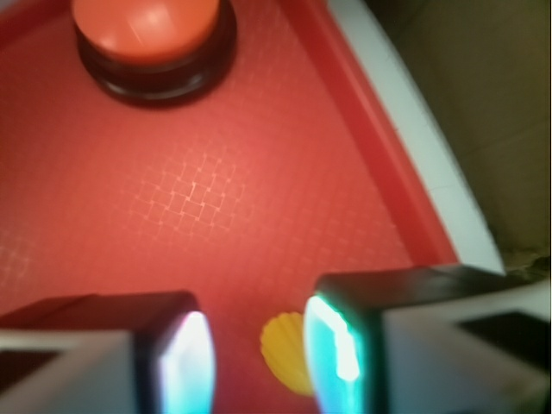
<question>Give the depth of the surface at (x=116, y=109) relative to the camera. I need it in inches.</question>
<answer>5.9</answer>
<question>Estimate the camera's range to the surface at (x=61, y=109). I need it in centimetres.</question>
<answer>14.6</answer>
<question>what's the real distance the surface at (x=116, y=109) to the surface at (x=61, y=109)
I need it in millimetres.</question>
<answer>30</answer>
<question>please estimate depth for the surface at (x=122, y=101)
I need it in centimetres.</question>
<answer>15.0</answer>
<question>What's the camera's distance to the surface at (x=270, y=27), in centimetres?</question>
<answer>16.7</answer>
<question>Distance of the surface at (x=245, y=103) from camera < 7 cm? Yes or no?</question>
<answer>no</answer>
